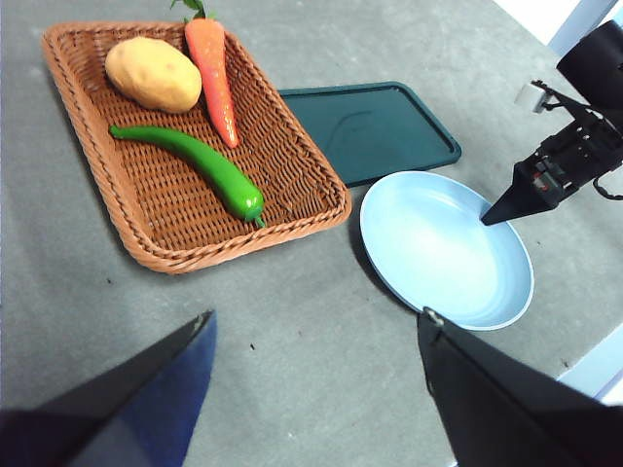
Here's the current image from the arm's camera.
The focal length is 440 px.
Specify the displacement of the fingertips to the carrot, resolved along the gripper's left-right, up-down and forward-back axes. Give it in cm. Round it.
12 to the left / 11 up / 38 forward
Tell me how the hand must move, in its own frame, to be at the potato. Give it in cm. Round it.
16 to the left / 7 up / 32 forward
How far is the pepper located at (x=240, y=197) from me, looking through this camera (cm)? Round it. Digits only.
39
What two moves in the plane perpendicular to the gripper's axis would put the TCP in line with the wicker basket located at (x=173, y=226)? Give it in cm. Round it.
12 to the left / 6 down
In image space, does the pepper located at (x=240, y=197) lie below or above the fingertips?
above
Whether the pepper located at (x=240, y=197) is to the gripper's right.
no
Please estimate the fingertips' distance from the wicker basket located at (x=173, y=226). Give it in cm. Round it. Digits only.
28
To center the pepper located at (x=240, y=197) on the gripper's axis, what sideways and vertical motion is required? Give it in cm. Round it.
7 to the left / 3 down
